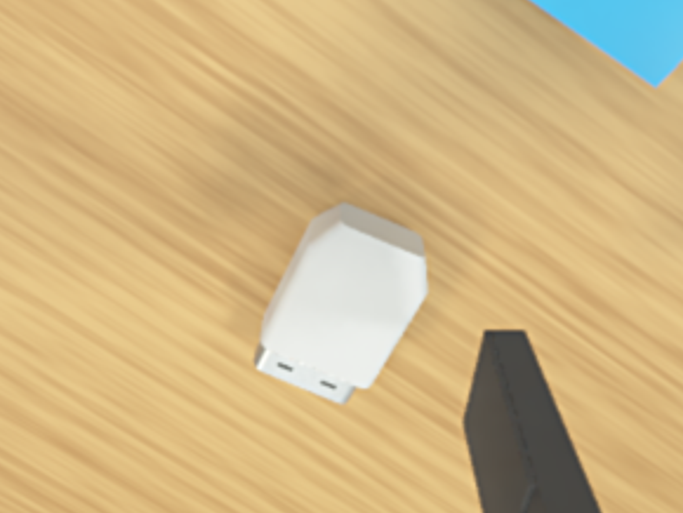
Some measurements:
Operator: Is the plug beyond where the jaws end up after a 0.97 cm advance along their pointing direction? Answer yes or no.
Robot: Yes.
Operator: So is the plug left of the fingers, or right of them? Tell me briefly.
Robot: Right, I think.
